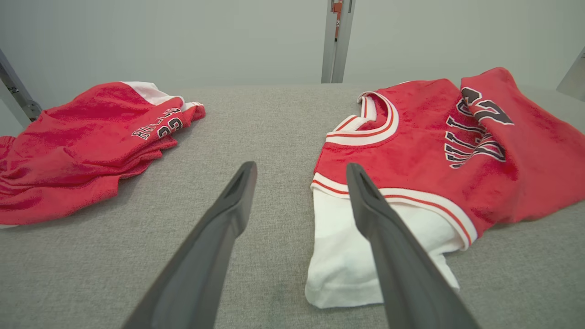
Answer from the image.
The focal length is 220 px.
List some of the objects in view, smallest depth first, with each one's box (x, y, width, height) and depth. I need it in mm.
red jersey: [0, 82, 205, 144]; 197 mm
red jersey: [311, 68, 274, 180]; 208 mm

